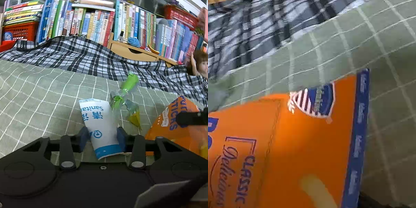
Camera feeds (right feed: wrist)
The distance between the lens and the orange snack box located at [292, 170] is 111 mm.
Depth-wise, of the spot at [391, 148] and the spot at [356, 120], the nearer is the spot at [356, 120].
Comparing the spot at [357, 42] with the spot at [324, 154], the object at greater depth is the spot at [357, 42].
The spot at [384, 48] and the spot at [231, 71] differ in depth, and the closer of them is the spot at [384, 48].
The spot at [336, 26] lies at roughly 268 mm from the camera.
